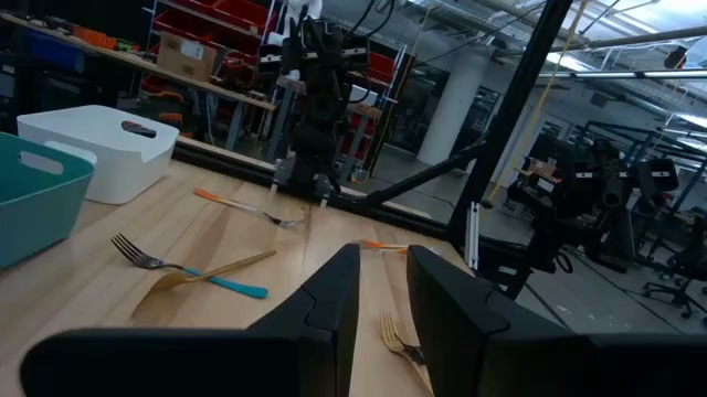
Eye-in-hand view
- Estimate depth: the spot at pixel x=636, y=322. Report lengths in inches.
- 118.6 in
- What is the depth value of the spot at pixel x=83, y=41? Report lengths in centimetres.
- 252.1 cm
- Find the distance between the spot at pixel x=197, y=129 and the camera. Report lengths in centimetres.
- 283.3 cm
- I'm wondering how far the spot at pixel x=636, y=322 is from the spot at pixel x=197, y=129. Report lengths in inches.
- 157.3 in
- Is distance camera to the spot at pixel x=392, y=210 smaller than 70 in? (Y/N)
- Y
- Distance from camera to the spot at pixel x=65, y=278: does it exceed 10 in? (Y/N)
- Y
